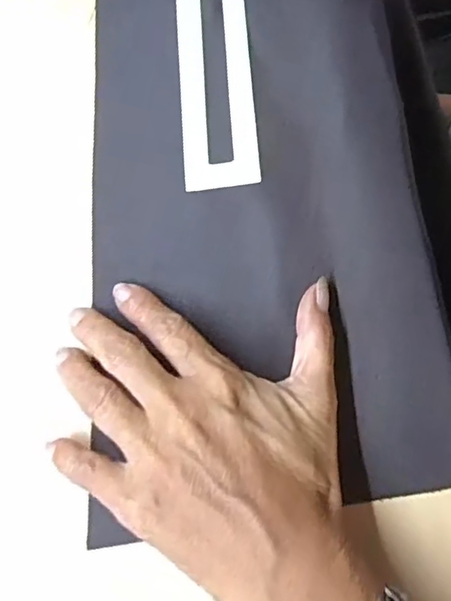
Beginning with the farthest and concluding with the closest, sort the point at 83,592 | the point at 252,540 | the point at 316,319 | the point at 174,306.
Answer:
the point at 83,592 → the point at 174,306 → the point at 316,319 → the point at 252,540

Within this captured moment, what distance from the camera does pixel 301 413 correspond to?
0.231 metres

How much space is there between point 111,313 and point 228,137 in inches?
4.24

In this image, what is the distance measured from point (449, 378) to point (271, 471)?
0.308 feet

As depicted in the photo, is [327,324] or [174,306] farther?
[174,306]

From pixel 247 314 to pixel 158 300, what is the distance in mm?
44

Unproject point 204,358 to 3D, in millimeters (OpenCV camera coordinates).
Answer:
(-6, 22, 239)

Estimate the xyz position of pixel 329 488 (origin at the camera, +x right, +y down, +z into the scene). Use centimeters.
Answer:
(4.6, 7.3, 22.9)

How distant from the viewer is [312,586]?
0.207 m

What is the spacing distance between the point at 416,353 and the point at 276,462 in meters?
0.083

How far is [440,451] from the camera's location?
0.241 metres

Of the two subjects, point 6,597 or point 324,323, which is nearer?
point 324,323

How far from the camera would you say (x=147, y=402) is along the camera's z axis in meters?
0.236

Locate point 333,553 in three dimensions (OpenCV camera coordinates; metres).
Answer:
(0.043, 0.089, 0.214)

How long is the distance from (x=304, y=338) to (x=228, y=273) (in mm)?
53

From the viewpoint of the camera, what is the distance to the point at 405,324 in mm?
251

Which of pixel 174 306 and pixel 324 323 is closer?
pixel 324 323

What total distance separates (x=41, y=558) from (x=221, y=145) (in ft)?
0.922

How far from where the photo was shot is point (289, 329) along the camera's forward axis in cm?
25.2

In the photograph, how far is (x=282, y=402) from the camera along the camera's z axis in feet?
0.766

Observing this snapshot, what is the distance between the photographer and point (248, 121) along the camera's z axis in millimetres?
272

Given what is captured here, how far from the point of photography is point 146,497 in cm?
22.6

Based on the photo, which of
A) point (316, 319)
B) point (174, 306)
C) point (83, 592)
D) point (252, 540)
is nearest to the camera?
point (252, 540)
